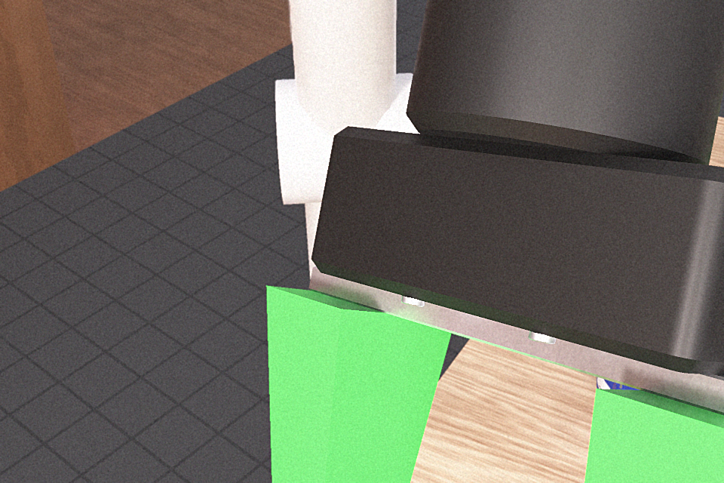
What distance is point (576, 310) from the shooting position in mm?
181

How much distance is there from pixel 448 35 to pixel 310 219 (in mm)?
311

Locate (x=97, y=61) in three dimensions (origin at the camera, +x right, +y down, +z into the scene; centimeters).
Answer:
(-63.6, -43.3, 256.7)

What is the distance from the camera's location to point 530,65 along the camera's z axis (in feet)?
0.602

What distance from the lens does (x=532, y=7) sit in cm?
18.4

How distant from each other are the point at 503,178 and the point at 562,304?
0.090 ft

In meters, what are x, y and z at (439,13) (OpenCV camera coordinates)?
(0.014, -0.043, 0.199)

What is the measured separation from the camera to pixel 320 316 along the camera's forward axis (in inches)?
9.13

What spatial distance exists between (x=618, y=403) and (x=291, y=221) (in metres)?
0.521

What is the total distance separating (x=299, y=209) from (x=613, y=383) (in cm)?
25.2

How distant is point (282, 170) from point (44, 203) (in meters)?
0.304

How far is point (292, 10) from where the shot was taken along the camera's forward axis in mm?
428

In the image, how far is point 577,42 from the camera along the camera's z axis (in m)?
0.182

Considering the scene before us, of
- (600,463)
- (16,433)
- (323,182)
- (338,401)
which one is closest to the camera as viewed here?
(600,463)

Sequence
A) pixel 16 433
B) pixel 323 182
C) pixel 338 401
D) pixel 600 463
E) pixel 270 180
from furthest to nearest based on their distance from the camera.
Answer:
pixel 270 180 → pixel 16 433 → pixel 323 182 → pixel 338 401 → pixel 600 463

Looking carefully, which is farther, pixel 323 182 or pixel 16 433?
pixel 16 433

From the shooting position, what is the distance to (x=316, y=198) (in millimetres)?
480

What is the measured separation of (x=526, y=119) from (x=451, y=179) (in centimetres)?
2.7

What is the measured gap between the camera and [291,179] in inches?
18.32

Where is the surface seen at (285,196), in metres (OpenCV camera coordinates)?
(-0.034, -0.020, 0.474)

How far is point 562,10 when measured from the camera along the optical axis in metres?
0.182

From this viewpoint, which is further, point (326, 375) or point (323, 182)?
point (323, 182)
